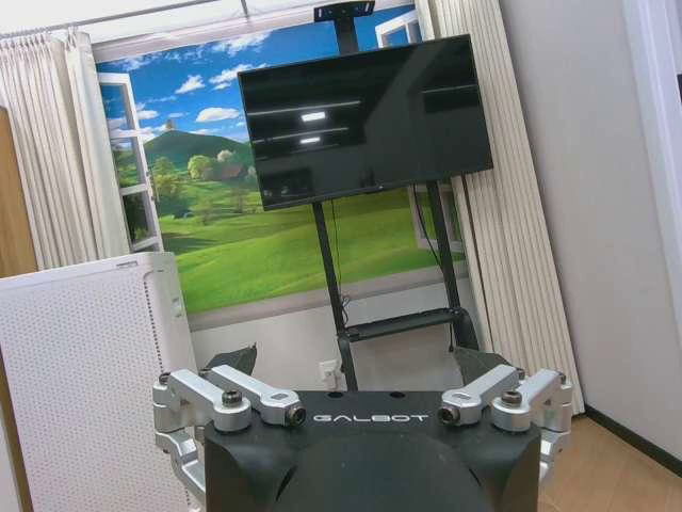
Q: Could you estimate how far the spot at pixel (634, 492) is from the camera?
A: It's 1.33 meters away.
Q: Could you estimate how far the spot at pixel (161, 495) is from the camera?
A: It's 1.43 meters away.
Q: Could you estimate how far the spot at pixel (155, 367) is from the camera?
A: It's 1.40 meters away.
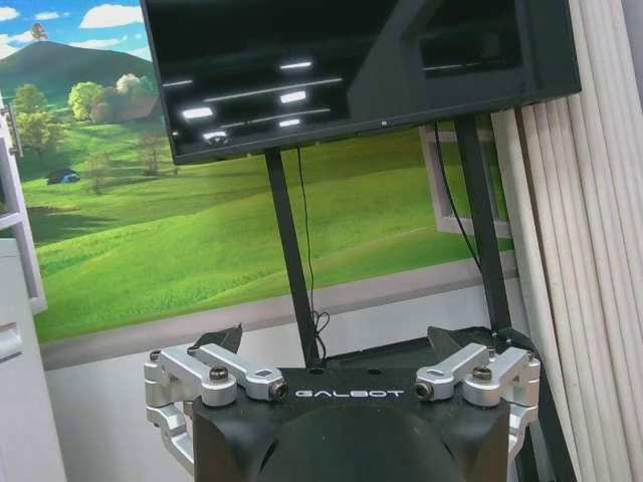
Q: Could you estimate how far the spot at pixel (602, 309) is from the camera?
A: It's 1.03 meters away.
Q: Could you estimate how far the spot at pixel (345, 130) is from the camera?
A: It's 0.89 meters away.
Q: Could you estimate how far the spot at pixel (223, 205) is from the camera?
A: It's 1.14 meters away.
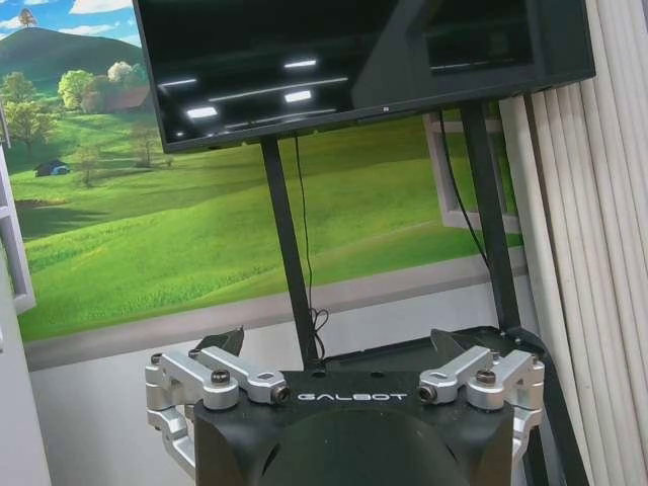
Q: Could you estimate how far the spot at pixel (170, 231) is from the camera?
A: It's 1.10 meters away.
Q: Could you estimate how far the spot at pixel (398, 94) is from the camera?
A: It's 0.85 meters away.
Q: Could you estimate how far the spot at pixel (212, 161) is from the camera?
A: It's 1.10 meters away.
